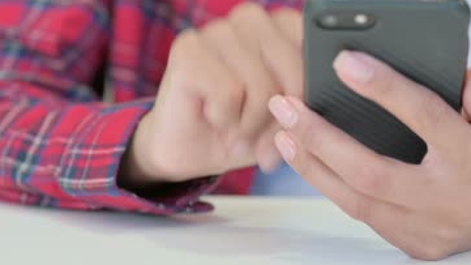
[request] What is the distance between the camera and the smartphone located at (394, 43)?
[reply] 59.5 cm
